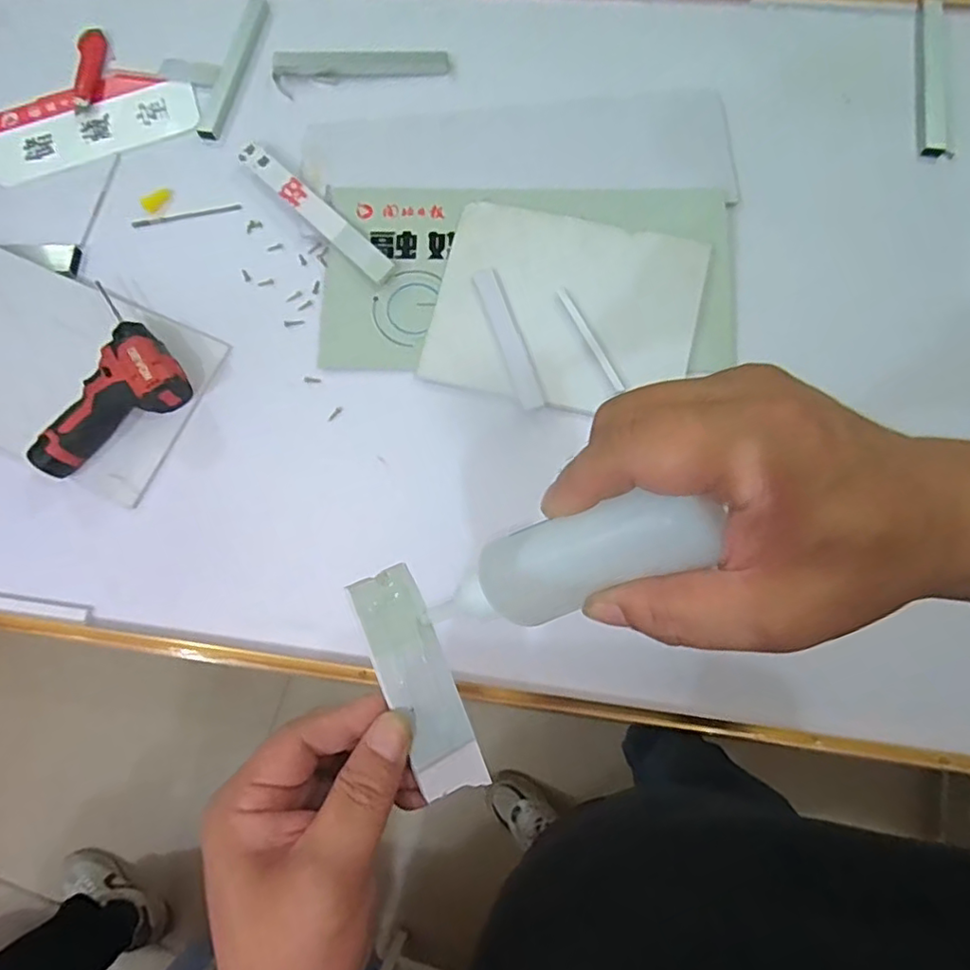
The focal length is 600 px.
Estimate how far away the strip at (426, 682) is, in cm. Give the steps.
Endpoints: (377, 573), (459, 790)
Actual size: about 10.5 cm
Apparent size = sqrt((459 - 377)^2 + (790 - 573)^2) = 232 px
Distance from the camera = focal length * actual size / apparent size = 600 * 10.5 / 232 = 27.2 cm
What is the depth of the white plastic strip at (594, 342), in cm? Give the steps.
Endpoints: (559, 289), (621, 392)
Actual size: about 14.1 cm
Apparent size = sqrt((621 - 559)^2 + (392 - 289)^2) = 120 px
Distance from the camera = focal length * actual size / apparent size = 600 * 14.1 / 120 = 70.5 cm
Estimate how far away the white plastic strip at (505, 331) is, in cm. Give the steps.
Endpoints: (481, 271), (536, 410)
Actual size: about 17.7 cm
Apparent size = sqrt((536 - 481)^2 + (410 - 271)^2) = 149 px
Distance from the camera = focal length * actual size / apparent size = 600 * 17.7 / 149 = 71.3 cm
